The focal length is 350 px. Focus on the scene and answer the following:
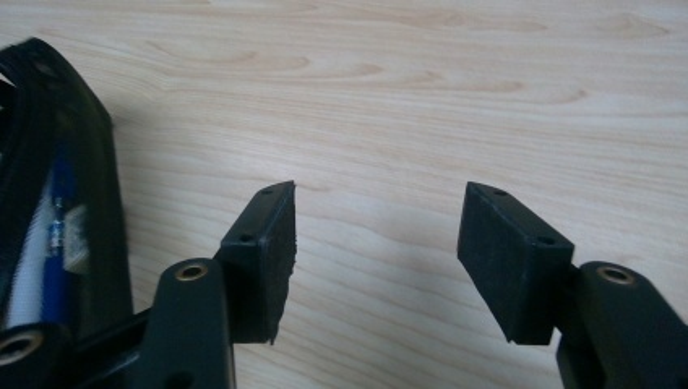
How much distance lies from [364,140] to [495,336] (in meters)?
0.12

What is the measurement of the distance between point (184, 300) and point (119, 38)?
309 millimetres

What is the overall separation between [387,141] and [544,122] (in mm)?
85

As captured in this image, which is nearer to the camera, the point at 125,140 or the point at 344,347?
the point at 344,347

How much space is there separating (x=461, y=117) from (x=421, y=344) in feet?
0.40

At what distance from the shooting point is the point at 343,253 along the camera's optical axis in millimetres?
162

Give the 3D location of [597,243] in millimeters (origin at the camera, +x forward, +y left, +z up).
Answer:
(151, -110, -21)

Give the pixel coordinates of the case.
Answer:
(49,195)

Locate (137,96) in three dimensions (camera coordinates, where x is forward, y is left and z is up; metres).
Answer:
(0.242, 0.142, 0.068)

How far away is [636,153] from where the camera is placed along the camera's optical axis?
0.563ft

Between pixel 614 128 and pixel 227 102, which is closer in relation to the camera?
pixel 614 128

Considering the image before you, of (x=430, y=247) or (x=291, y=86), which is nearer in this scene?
(x=430, y=247)

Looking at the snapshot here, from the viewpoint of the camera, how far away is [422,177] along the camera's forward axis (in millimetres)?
179

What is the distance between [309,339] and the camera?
14.4 centimetres

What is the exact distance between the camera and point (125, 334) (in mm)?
64

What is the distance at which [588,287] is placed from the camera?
0.213 ft

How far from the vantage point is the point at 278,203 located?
0.09m

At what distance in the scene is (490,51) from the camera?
223mm
